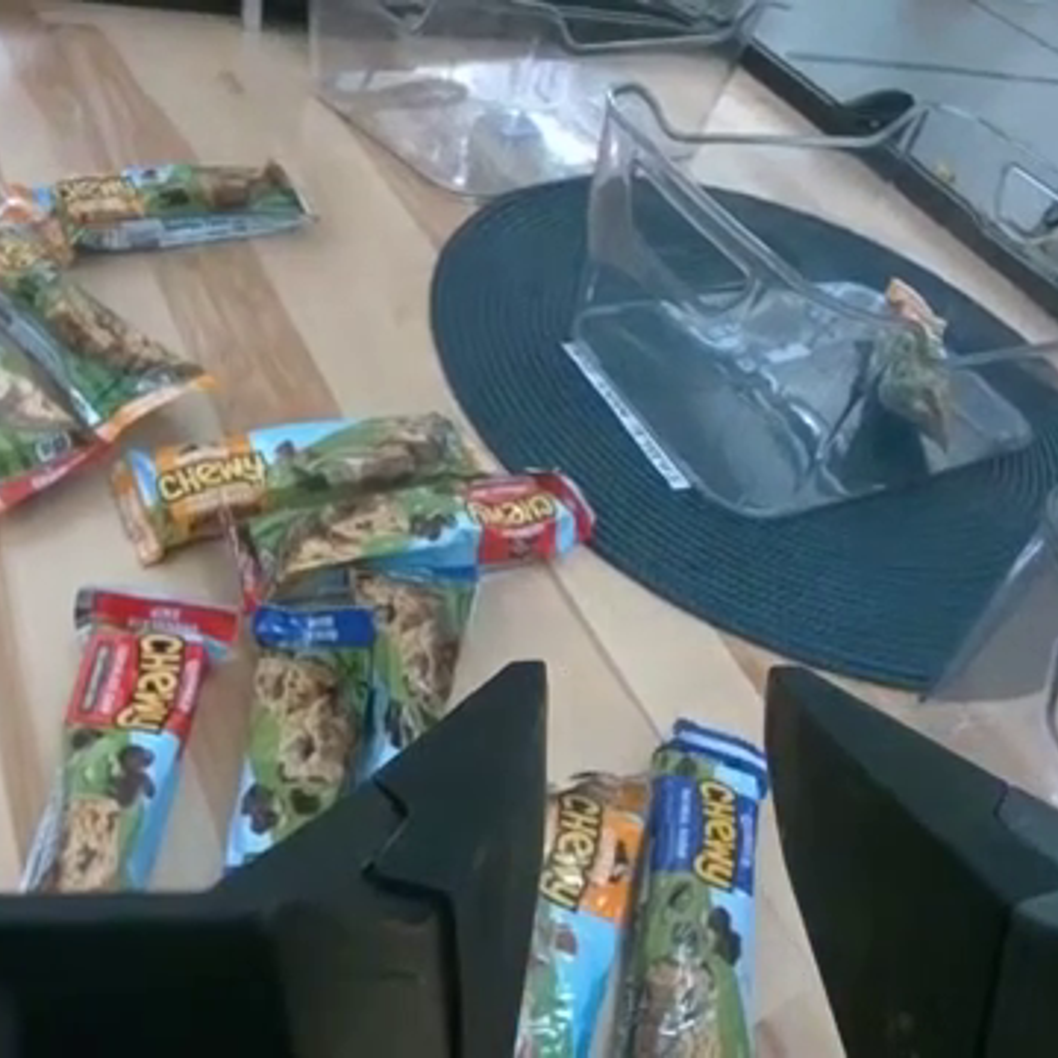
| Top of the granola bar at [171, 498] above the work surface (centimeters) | 2.0 |
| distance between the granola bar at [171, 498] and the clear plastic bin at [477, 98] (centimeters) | 32.1 |
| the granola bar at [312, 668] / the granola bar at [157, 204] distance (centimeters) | 24.6 |
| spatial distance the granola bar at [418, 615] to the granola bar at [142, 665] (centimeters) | 7.5 |
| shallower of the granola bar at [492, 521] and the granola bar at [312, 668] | granola bar at [312, 668] |
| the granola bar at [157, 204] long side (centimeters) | 10.8 |
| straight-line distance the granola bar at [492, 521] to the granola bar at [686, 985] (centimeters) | 15.9 |
